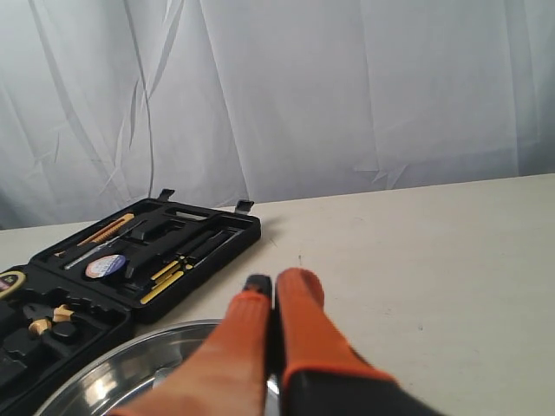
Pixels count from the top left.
<question>which of the point at [284, 359] and the point at [127, 142] does the camera see from farther away</question>
<answer>point at [127, 142]</answer>
<question>how far away is the point at [496, 110] from the camera in this shot
Use cm.</question>
<answer>69.7</answer>
<question>Please tell me whether the point at [340, 367] or the point at [375, 73] is farther from the camera.</question>
<answer>point at [375, 73]</answer>
<question>From this vantage point, how far off is the point at [417, 120]? Use cm.</question>
<answer>71.8</answer>
<question>Can you tell how far the point at [346, 313] is from the camera? Use cm.</question>
<answer>44.4</answer>
<question>Tell me the distance between the point at [375, 73] and the point at [496, 110]. Use cm.</question>
<answer>20.5</answer>
